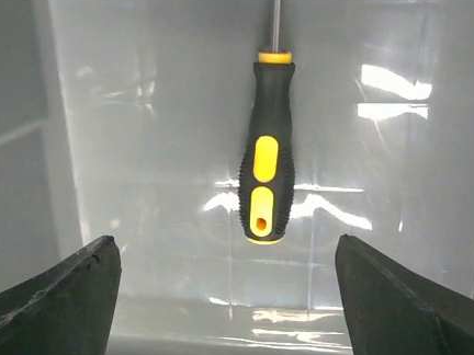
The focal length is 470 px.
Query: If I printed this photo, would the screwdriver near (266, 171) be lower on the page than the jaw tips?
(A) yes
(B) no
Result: (B)
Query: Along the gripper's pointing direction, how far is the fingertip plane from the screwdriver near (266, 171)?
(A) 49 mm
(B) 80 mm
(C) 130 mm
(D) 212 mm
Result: (B)
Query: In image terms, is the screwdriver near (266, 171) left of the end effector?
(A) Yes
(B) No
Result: (B)
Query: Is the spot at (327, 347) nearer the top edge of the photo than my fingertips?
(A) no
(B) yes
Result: (A)
